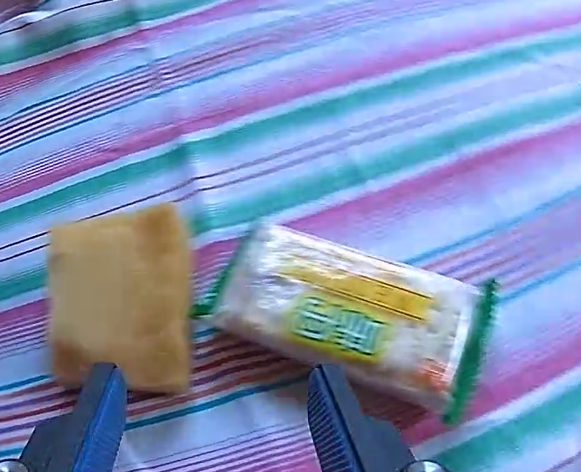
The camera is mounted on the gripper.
The front-to-back separation from the surface at [580, 407] back to the surface at [354, 99] is 9.7cm.
The camera sees the surface at [164, 252] at a depth of 19.3cm.
In camera coordinates, the surface at [360, 271] has a depth of 19.3cm.
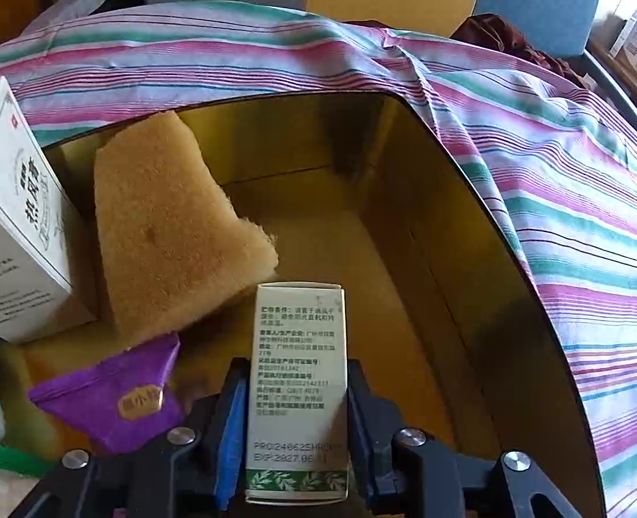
The front-to-back separation from the surface at [120, 316] back to the surface at [481, 379] is 4.0cm.
The camera sees the surface at [280, 125] at a depth of 15.2cm.
In camera coordinates, the surface at [332, 416] has a depth of 9.7cm.
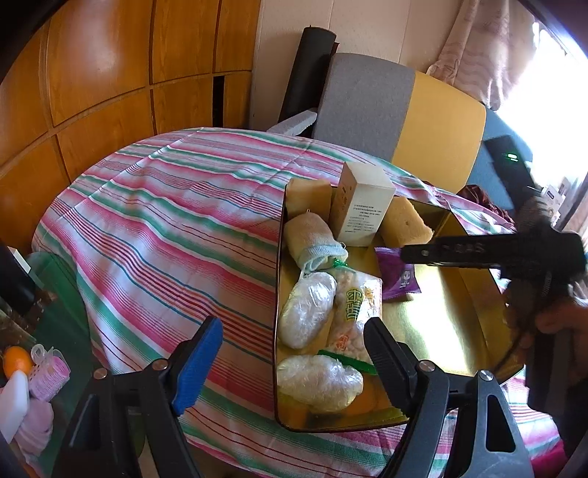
The camera sees the surface at [330, 178] at a depth of 41.1cm.
In camera coordinates, the surface at [381, 335] has a depth of 9.2cm.
